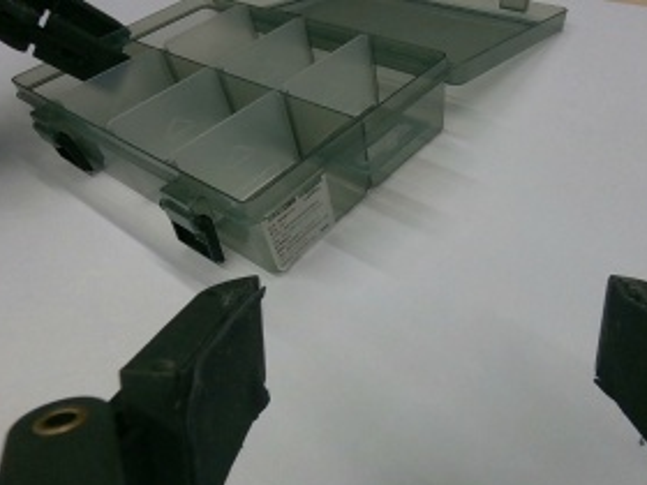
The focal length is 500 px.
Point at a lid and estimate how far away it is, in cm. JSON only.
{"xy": [477, 28], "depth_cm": 33.8}
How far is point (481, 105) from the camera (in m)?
0.28
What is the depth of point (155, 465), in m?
0.07
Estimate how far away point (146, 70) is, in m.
0.27
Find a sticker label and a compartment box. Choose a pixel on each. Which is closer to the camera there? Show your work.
Sticker label: pixel (299, 222), depth ≈ 20.2 cm
Compartment box: pixel (266, 107), depth ≈ 22.5 cm
Compare the depths: 20.2 < 22.5
Closer: sticker label
